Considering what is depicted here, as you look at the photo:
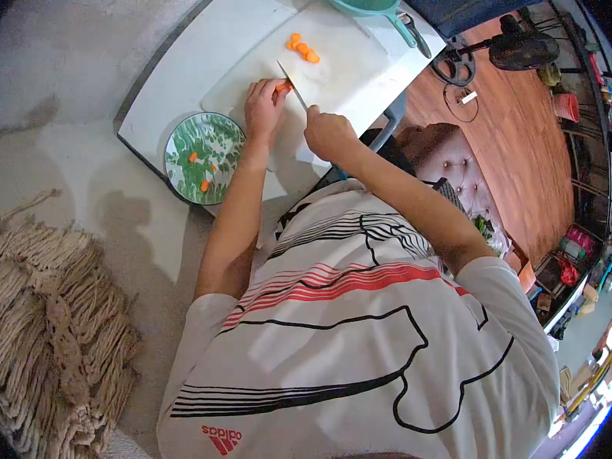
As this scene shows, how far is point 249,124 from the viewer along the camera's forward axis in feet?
1.37

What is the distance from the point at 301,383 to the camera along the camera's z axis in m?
0.16

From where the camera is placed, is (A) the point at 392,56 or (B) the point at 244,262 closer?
(B) the point at 244,262

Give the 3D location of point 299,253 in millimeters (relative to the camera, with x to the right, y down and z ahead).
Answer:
(-7, 29, 285)

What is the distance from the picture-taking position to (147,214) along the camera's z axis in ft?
1.38

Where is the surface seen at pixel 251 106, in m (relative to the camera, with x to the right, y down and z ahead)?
(-0.103, -0.238, 0.402)

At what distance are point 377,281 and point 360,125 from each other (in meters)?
0.41

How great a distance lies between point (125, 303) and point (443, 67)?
1847 millimetres

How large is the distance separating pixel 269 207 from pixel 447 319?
0.45 m

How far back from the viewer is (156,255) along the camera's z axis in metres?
0.39

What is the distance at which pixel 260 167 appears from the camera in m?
0.42

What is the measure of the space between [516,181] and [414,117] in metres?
1.19

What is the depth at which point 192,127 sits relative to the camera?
18.05 inches

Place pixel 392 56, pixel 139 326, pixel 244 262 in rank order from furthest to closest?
pixel 392 56 > pixel 244 262 > pixel 139 326

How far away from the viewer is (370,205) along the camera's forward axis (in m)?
0.34

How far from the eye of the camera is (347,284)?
22.3cm

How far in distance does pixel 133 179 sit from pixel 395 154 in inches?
44.22

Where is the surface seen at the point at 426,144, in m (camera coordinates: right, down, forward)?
(0.595, -0.413, 0.986)

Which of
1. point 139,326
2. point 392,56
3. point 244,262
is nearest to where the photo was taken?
point 139,326

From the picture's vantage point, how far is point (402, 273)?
22.1 centimetres

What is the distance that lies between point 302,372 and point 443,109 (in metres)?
1.67

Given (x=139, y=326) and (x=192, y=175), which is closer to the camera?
(x=139, y=326)
